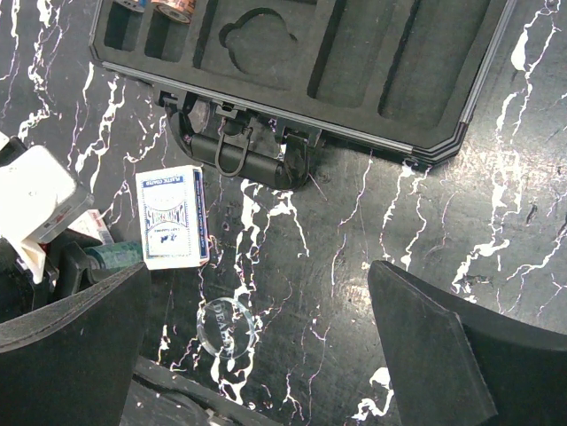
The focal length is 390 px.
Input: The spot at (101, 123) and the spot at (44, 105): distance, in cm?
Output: 9.6 centimeters
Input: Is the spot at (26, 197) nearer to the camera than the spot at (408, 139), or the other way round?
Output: The spot at (26, 197)
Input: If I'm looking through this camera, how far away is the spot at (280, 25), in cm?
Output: 30.1 centimeters
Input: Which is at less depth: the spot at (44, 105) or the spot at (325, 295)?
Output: The spot at (325, 295)
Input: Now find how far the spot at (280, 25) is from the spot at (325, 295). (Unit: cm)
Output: 22.1 centimeters
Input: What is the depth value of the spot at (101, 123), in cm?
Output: 41.3 centimeters
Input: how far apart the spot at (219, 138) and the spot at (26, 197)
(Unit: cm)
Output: 18.3 centimeters
